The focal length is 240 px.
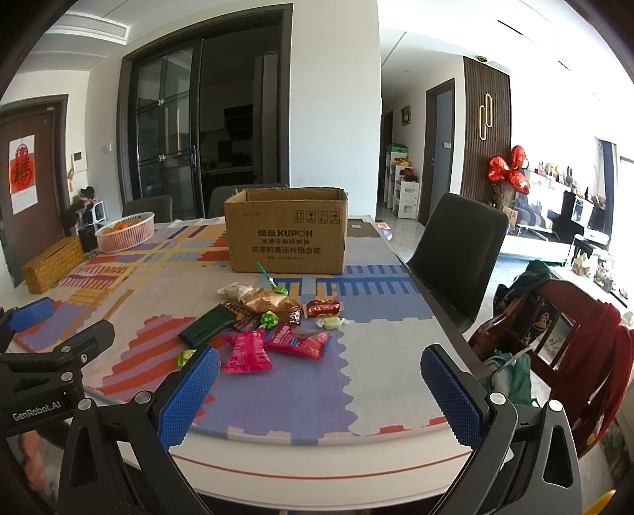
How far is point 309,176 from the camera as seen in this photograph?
153.3 centimetres

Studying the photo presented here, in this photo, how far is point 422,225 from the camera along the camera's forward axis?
339.4 centimetres

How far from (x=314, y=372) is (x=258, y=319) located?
0.124m

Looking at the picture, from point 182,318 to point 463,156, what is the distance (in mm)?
2762

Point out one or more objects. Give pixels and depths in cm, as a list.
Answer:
- pink bag (247, 351): 26.5 cm
- open cardboard box (286, 234): 44.4 cm

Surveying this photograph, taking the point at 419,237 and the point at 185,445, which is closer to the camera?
the point at 185,445

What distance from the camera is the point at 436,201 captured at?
10.799 ft

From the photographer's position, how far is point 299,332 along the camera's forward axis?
0.322 m

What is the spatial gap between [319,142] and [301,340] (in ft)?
4.789

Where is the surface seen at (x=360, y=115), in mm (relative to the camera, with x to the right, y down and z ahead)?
(258, -1018, 1335)

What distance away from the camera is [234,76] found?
1.450m

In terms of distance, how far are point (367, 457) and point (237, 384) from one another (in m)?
0.163

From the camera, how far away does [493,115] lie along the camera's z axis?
1.723m

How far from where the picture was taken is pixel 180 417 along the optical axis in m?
0.063

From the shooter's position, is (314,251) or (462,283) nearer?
(314,251)

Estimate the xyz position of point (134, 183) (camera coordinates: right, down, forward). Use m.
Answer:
(-1.642, -0.789, 1.592)

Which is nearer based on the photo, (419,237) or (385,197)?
(419,237)

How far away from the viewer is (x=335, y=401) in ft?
0.771
